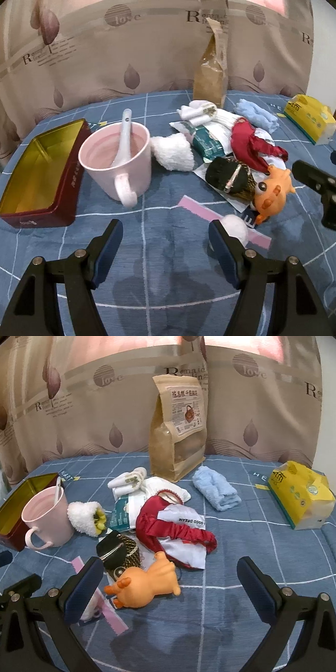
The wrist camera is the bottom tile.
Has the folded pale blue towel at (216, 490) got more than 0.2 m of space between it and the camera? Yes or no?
yes
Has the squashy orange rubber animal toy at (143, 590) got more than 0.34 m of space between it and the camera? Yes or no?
no
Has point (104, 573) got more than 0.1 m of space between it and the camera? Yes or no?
yes
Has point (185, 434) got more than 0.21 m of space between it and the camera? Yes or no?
yes
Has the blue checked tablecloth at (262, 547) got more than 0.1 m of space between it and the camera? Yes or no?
yes
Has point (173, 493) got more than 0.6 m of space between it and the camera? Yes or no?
no
